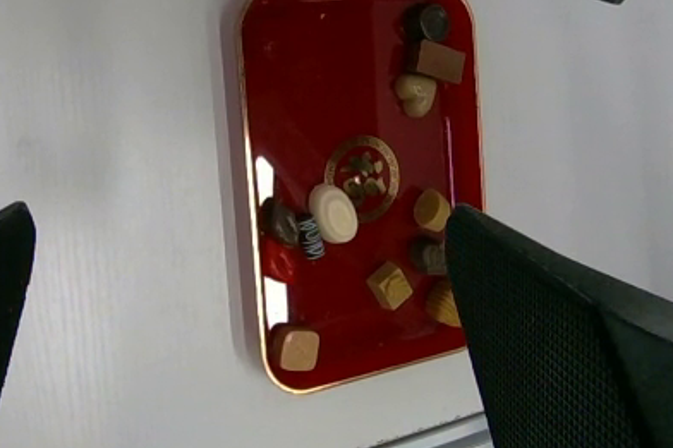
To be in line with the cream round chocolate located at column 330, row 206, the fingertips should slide 0.050 m right.
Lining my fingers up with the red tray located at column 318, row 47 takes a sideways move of 0.044 m right.
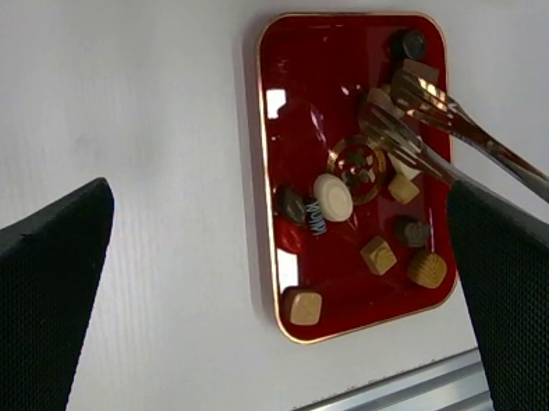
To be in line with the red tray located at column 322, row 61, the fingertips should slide 0.029 m right.
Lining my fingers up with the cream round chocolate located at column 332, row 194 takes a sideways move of 0.035 m right.
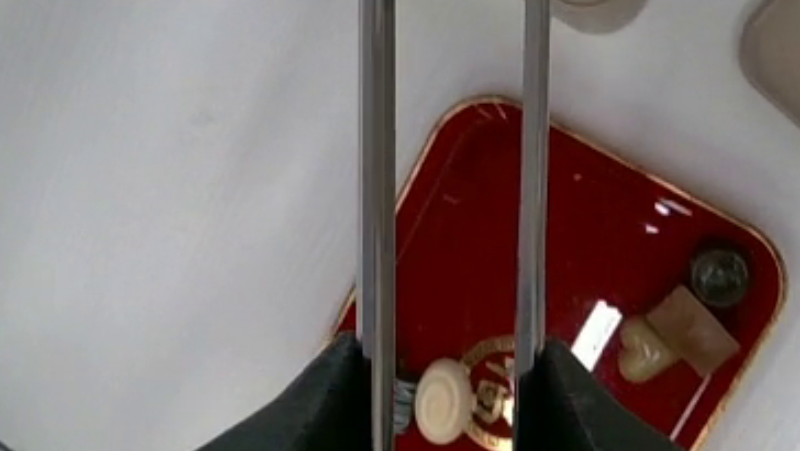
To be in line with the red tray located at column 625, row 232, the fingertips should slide 0.073 m right.
